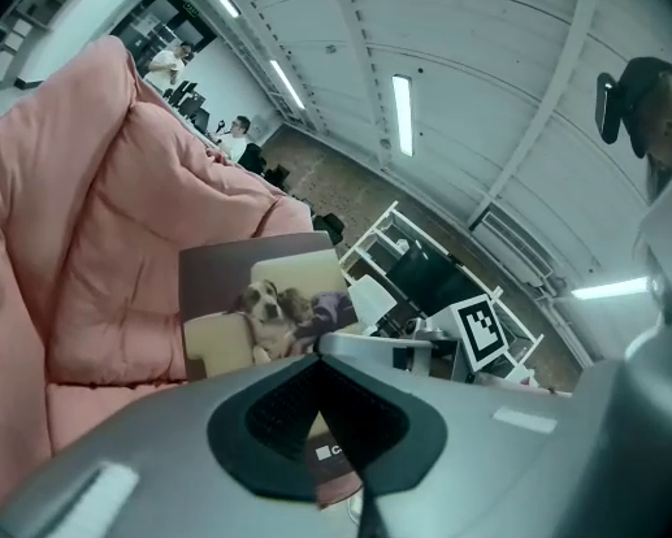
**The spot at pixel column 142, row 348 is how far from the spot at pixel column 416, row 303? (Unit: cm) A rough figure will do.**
280 cm

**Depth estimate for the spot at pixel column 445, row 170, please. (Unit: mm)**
2825 mm

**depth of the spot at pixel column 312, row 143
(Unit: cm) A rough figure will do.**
460 cm

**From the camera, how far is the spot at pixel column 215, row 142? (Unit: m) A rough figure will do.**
1.81 m

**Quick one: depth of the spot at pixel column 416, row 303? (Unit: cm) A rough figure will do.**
261 cm

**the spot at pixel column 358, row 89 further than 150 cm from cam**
Yes

